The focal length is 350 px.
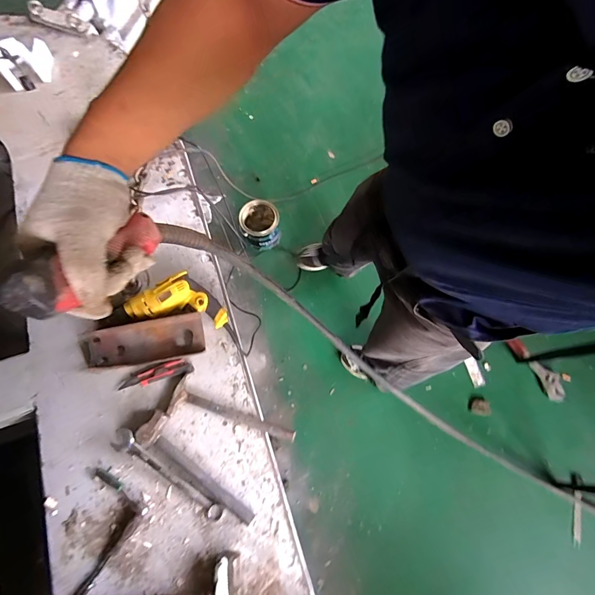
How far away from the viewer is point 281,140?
1.625 meters

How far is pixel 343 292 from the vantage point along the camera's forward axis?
147.8 centimetres

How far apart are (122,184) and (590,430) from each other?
1626 millimetres

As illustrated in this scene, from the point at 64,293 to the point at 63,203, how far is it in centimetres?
7.6

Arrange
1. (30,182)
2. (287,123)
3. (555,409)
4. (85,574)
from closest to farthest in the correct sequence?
(85,574) → (30,182) → (555,409) → (287,123)

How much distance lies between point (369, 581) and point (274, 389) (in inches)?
27.92

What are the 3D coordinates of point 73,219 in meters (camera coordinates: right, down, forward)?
(-0.187, -0.065, 0.289)

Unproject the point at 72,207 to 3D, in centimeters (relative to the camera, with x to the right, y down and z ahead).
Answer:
(-18.9, -7.6, 29.1)

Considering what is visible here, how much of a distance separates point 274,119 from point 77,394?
53.24 inches

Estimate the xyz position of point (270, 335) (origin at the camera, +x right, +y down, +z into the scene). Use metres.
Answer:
(-0.109, 0.156, 1.421)

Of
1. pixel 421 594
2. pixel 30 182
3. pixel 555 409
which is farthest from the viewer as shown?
pixel 555 409

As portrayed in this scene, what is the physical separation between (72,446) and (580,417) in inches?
64.00

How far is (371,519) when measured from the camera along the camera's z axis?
1.228m

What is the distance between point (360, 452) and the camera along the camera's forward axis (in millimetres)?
1310

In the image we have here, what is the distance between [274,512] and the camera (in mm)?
764

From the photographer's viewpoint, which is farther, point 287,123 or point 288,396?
point 287,123

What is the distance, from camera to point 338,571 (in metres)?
1.149

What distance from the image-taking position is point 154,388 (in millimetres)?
828

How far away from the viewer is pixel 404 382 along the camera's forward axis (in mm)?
929

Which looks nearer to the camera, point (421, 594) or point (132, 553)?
point (132, 553)

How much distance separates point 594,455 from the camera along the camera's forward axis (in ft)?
3.979

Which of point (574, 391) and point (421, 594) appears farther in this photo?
point (574, 391)

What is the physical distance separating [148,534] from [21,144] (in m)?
1.142
